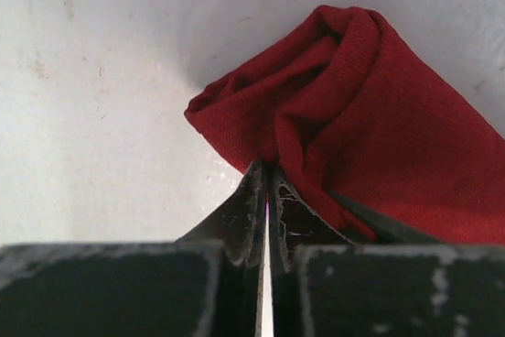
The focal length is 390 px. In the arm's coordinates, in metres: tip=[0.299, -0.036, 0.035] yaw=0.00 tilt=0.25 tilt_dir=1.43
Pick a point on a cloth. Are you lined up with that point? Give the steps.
Cloth: pixel (335, 106)
Going straight down, the gripper lands at: (267, 132)
Offset right in the picture ≈ 0.023 m
Offset up in the picture ≈ 0.027 m
Picture right, in the arm's axes = (cos(yaw), sin(yaw)) = (cos(0.00), sin(0.00)) = (1.000, 0.000)
Picture up, in the arm's axes = (-sin(yaw), cos(yaw)) = (0.000, 1.000)
Move = offset right * picture right + offset up * picture up = 0.023 * (1.000, 0.000) + 0.027 * (0.000, 1.000) = (0.023, 0.027) m
New position = tip + move = (0.299, -0.036) + (0.023, 0.027) = (0.322, -0.009) m
Distance to move = sqrt(0.023^2 + 0.027^2) = 0.035 m
Lined up (within 0.02 m)? 0.035 >= 0.02, so no
